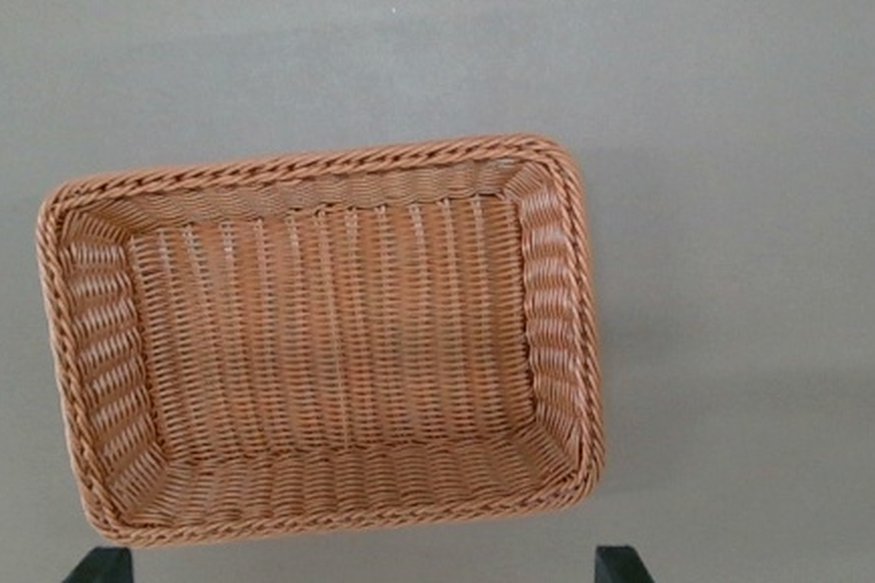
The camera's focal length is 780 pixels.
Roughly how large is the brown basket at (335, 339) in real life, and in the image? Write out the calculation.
Actual span ~ 34.2 cm
Edge pixels: (58, 368), (594, 317)
Apparent span = sqrt((594 - 58)**2 + (368 - 317)**2) = 538 px
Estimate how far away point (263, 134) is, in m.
0.543
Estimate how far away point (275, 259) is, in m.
0.546
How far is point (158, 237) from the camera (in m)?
0.544
